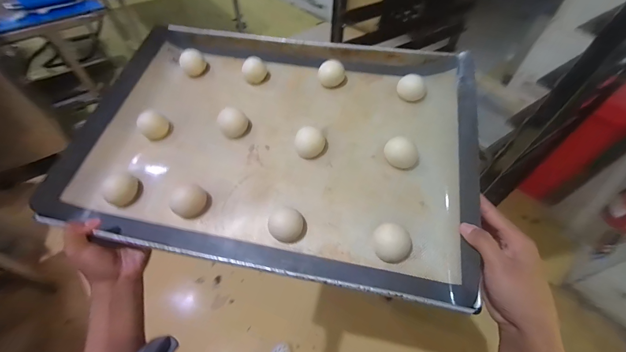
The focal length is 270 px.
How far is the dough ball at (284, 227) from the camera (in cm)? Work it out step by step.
Edges: (267, 225), (305, 225)
True size ≈ 4.7 cm
Size in pixels = 305 - 267 = 38 px
Distance from the camera = focal length × true size / size in pixels = 270 × 4.7 / 38 = 33.4 cm
